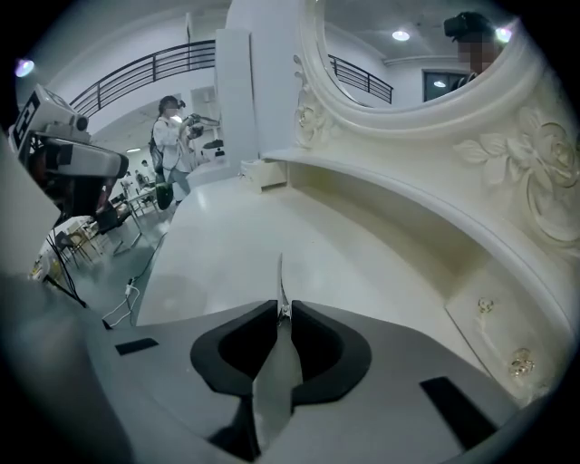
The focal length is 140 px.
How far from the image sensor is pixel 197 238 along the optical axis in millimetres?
202

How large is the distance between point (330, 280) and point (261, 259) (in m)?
0.084

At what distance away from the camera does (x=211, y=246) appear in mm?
185

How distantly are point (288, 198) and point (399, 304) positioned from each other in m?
0.280

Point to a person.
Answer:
(170, 136)

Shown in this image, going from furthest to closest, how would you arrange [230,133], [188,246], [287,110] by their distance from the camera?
[230,133] → [287,110] → [188,246]

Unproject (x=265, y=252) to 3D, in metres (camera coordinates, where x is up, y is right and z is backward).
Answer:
(-0.025, -0.030, -0.175)

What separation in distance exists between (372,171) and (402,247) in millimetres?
116

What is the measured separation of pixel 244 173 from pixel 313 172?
0.646ft

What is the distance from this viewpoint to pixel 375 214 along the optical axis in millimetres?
235

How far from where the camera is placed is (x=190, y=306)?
10.9cm

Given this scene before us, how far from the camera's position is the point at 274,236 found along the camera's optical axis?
20.1 cm

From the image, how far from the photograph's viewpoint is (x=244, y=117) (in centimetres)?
81.4

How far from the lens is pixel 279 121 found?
0.563 metres

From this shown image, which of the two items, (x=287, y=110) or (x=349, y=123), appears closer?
(x=349, y=123)

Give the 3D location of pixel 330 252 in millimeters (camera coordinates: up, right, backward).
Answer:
(-25, 53, -170)

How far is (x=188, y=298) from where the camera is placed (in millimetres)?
116

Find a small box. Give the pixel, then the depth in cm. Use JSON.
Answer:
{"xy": [263, 172], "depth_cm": 33.2}

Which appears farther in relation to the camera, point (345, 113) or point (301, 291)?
point (345, 113)
